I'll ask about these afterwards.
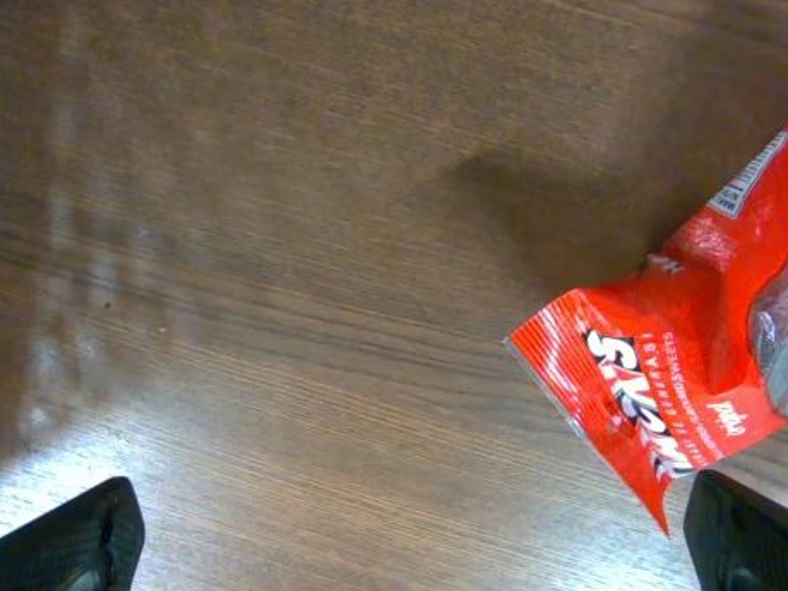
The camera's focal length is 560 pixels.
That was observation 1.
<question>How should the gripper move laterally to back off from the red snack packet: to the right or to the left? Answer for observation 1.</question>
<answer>left</answer>
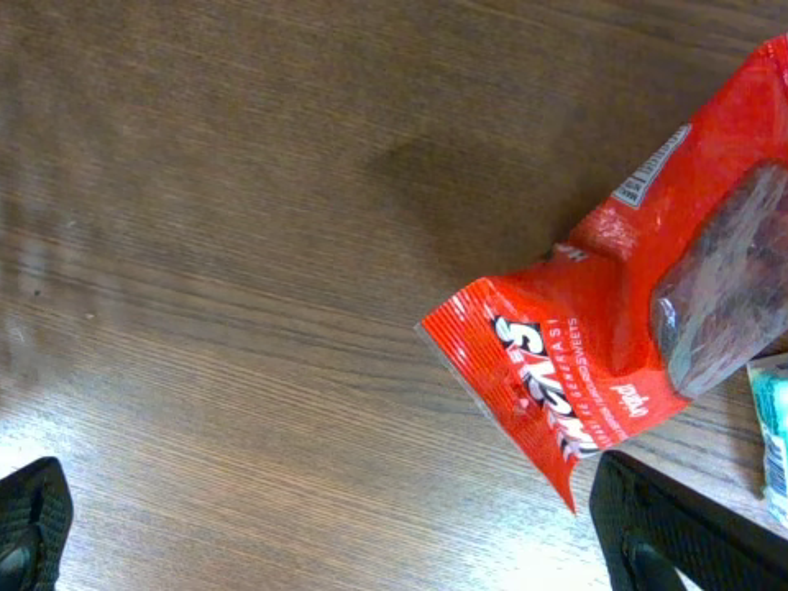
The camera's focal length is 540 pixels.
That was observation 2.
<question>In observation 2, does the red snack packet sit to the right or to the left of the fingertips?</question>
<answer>right</answer>
